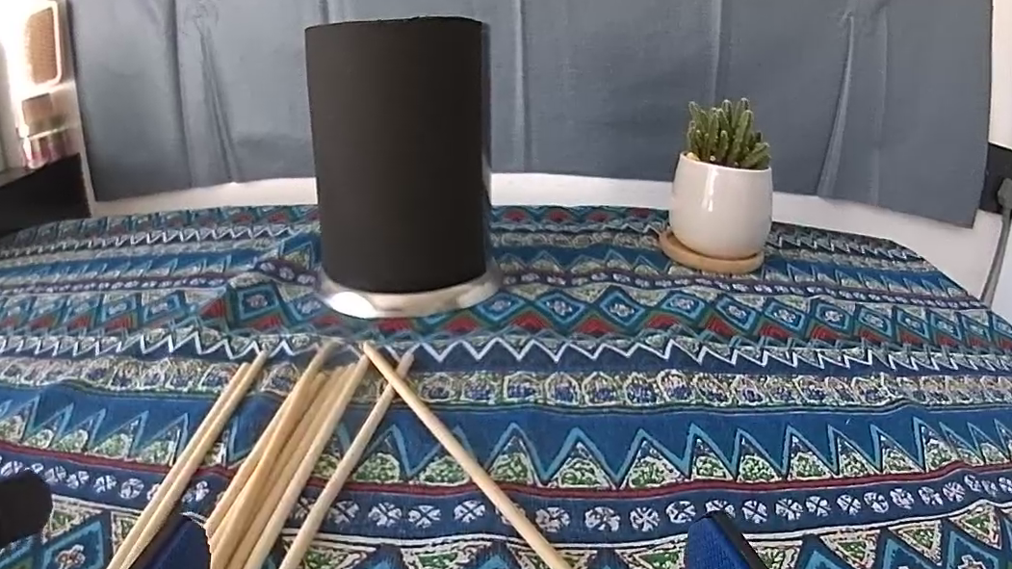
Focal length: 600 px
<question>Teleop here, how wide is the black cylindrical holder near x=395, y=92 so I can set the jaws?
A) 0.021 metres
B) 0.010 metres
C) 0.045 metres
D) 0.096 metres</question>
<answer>D</answer>
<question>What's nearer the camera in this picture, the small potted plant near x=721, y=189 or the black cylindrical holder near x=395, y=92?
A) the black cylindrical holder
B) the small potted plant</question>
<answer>A</answer>
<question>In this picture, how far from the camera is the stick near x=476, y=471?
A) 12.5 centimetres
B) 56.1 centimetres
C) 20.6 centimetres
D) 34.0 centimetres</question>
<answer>C</answer>
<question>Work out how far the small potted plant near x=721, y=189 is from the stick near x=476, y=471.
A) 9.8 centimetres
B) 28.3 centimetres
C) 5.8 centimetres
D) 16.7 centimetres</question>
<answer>B</answer>
